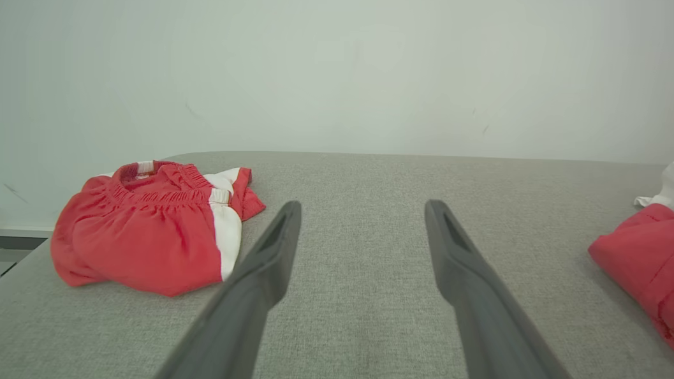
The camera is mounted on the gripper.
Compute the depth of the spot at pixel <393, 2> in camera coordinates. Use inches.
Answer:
Approx. 20.7 inches.
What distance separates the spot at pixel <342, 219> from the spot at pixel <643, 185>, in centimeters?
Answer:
Approx. 42.3 centimeters.
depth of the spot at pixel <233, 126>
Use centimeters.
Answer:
Approx. 62.6 centimeters.
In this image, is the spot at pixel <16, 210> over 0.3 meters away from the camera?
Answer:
Yes.
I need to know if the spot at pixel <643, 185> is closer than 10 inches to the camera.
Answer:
No.
